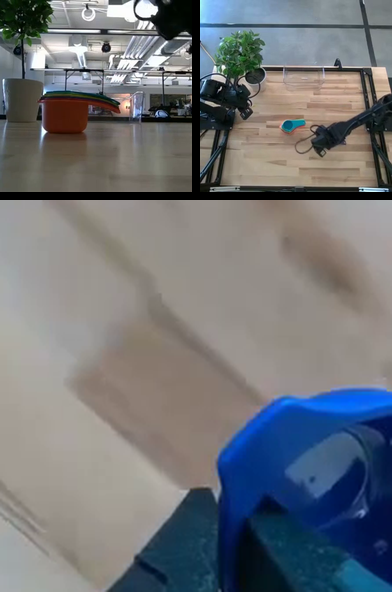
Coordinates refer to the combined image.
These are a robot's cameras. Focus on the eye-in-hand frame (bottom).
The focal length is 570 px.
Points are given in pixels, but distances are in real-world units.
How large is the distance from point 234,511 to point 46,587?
0.449ft

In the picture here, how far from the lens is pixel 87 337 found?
0.568 feet

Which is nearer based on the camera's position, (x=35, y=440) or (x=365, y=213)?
(x=365, y=213)

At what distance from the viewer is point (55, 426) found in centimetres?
18.2

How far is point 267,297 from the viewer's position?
170 millimetres

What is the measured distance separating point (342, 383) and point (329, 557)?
11.0cm

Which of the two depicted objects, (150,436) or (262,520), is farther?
(150,436)

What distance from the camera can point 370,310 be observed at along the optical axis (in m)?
0.17

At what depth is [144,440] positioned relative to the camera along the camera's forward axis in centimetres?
18.5

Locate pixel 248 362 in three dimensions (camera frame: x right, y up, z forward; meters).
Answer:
(0.016, 0.010, 0.177)

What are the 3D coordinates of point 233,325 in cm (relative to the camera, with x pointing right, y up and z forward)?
(1.1, 2.1, 17.3)

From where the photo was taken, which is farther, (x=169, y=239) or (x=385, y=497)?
(x=169, y=239)

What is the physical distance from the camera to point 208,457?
187 mm

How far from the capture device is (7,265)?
0.17m

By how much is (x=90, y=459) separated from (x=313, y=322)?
8.3cm

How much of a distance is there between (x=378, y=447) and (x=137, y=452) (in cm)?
8.6

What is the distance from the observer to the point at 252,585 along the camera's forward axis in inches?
3.29
